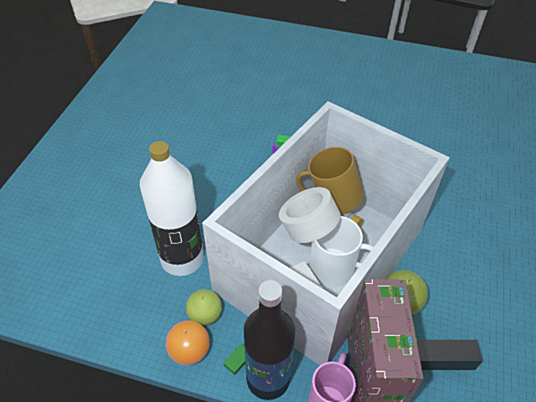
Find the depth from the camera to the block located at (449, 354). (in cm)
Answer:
approx. 89.6 centimetres
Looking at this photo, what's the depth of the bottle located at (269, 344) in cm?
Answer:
approx. 73.2 centimetres
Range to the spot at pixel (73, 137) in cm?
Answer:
approx. 128.6 centimetres
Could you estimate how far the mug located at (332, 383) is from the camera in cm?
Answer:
approx. 87.8 centimetres
